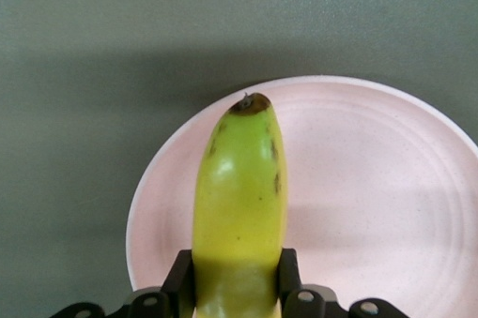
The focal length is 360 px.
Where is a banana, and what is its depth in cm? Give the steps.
Position in the image: (240, 205)
Opposite edges: (194, 224), (285, 229)
Apparent size = √((285 - 194)² + (229 - 224)²) = 91 px
Actual size ≈ 3.5 cm
Distance from the camera = focal length · actual size / apparent size = 360 · 3.5 / 91 = 13.8 cm
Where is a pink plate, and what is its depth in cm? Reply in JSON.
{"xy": [399, 217], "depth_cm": 19.9}
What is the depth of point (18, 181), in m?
0.211
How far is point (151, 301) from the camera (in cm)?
11.5
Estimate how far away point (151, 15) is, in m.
0.182
